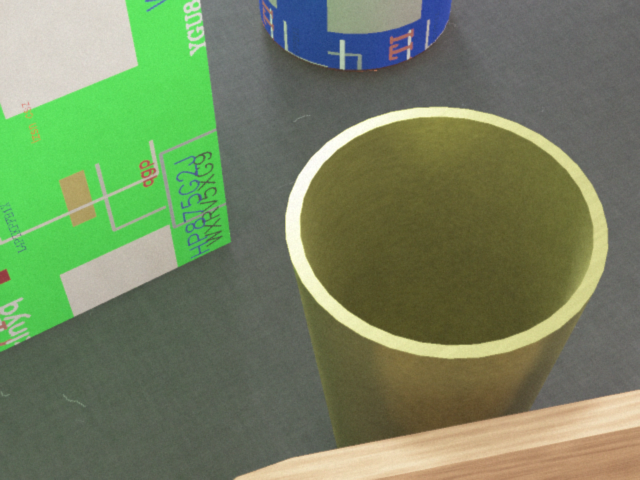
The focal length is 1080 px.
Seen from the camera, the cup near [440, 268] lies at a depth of 29.4 cm.
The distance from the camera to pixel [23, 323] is 32.8 cm.
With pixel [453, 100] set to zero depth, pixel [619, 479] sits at -15.6 cm.
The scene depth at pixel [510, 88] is 39.9 cm.
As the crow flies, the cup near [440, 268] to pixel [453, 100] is 11.8 cm.
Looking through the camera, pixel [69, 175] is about 29.5 cm away.
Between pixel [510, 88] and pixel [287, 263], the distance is 11.3 cm.
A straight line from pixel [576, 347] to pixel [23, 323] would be 16.8 cm long.
